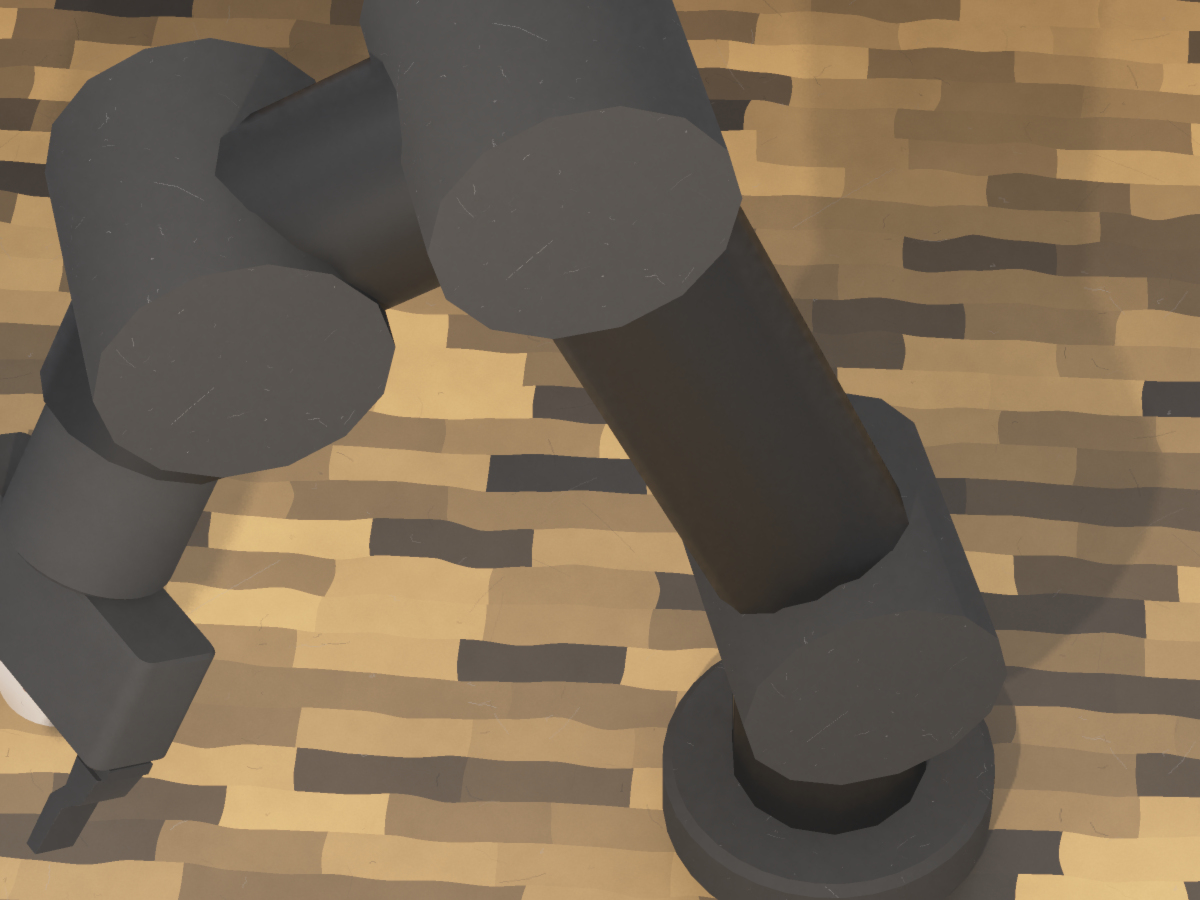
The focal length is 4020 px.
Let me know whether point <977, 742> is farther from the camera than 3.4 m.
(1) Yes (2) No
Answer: 2
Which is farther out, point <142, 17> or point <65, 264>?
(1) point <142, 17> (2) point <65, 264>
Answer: 1
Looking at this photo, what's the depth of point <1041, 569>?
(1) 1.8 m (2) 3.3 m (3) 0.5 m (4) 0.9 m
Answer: 1
